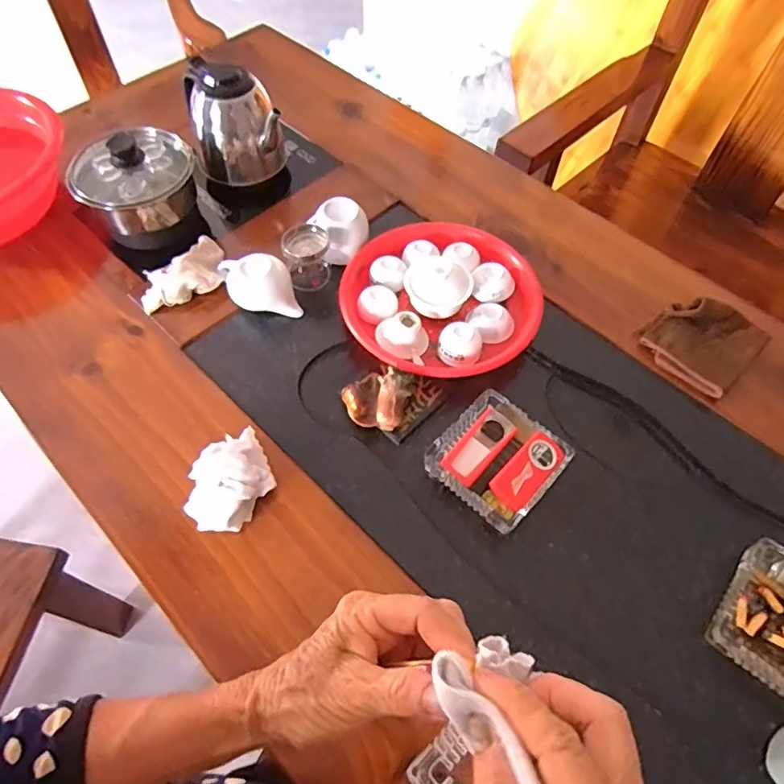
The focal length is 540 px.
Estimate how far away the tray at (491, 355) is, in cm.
71.0
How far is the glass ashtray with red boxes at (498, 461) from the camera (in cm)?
59.7
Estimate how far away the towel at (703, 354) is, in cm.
68.2
